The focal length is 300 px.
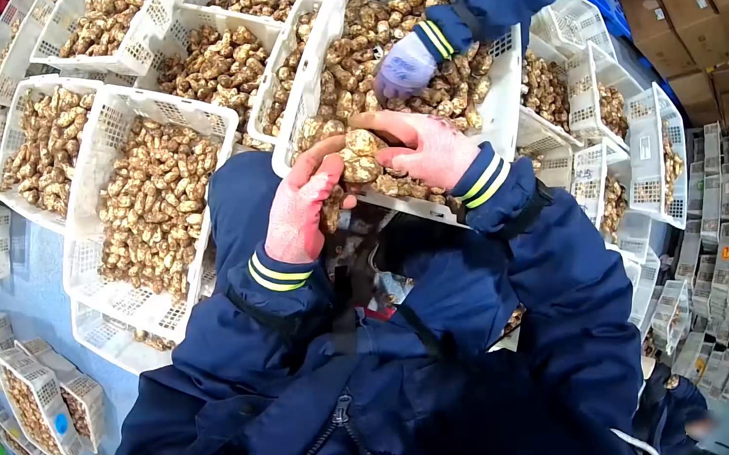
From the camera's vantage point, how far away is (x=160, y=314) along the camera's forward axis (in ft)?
1.736

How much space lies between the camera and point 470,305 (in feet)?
1.532

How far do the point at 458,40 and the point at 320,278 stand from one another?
42.7 centimetres

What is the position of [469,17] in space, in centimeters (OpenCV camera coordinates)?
(16.0, -30.7, 34.9)

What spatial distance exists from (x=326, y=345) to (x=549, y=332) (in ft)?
0.893

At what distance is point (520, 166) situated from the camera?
255mm

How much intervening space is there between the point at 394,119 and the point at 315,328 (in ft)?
0.987

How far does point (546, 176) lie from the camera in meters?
0.969

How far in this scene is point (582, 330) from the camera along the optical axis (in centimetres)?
24.5

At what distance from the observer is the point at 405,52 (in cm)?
41.7

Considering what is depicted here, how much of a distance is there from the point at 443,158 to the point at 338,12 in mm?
337

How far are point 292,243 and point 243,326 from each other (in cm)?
9.8

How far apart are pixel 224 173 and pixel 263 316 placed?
213 mm

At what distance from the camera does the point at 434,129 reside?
0.880 ft

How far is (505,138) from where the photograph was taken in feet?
1.475

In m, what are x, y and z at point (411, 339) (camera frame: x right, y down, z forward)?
(0.063, 0.150, 0.382)

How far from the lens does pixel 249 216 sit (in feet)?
1.209

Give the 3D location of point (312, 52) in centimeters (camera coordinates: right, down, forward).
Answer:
(-7.1, -24.5, 36.9)
